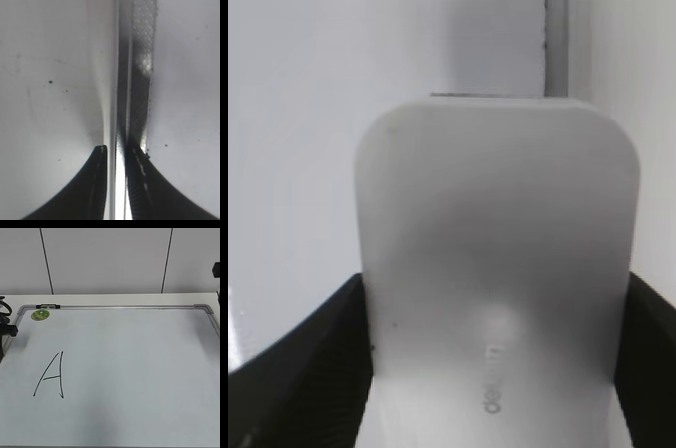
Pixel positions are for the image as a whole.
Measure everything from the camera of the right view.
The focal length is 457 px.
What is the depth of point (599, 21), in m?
0.283
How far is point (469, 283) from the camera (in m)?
0.107
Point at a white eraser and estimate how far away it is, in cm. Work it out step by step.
Location: (495, 271)
Endpoints: (362, 272), (627, 272)
Size in the image = 627 - 362 = 265 px
Real size ≈ 6.3 cm
Distance from the camera = focal length · real size / size in the image = 457 · 6.3 / 265 = 10.9 cm
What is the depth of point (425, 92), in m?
0.284
